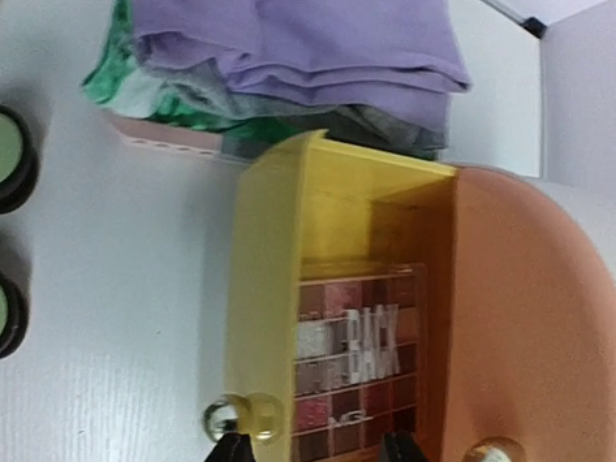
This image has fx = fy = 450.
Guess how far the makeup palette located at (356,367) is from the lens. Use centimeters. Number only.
22.3

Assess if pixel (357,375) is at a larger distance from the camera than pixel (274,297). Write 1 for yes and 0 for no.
1

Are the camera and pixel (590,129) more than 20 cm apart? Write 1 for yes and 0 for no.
1

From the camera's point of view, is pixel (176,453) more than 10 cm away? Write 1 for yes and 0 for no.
1

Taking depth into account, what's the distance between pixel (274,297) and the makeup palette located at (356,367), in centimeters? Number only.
9.1

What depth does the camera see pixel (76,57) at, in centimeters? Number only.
26.9

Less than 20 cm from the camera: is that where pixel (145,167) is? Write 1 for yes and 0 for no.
0

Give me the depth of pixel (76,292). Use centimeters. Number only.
26.6

